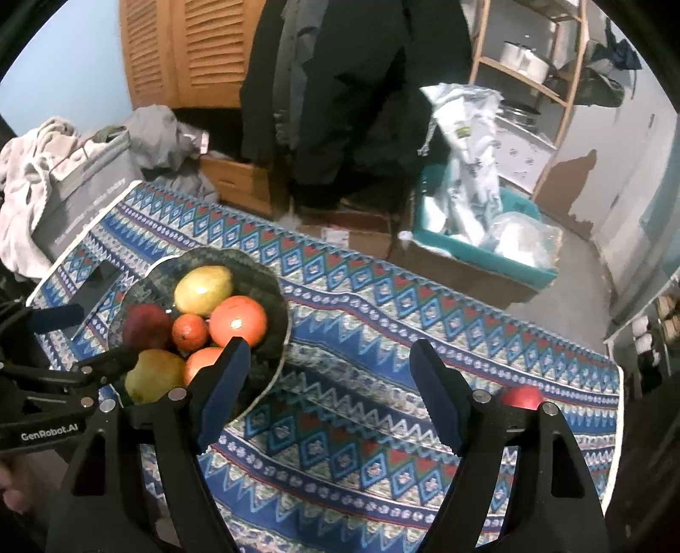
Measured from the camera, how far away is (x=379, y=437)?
0.23 meters

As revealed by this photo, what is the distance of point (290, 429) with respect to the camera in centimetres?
21.7

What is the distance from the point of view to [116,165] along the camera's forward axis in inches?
16.23

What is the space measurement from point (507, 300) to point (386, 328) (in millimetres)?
400

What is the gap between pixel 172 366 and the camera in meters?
0.22

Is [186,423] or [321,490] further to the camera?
[321,490]

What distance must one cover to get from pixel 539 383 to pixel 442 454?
0.19m

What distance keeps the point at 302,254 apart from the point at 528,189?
0.67 m

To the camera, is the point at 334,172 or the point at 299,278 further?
the point at 334,172

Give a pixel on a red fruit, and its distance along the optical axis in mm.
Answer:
(521,397), 208 mm

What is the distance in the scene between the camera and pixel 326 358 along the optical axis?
26.5 cm

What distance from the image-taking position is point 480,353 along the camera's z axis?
0.30 metres

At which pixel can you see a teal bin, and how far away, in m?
[480, 251], 0.436 m

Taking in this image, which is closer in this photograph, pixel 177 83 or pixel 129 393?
pixel 129 393

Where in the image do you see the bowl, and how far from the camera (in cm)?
(276,298), 28.6 cm

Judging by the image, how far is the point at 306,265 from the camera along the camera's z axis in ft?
1.18

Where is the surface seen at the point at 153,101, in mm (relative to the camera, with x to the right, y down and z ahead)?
(-674, -665, 672)

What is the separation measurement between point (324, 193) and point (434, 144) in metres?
0.41

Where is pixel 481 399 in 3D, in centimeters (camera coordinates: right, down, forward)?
(5.0, 4.1, 6.9)

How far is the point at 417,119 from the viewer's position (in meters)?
0.45
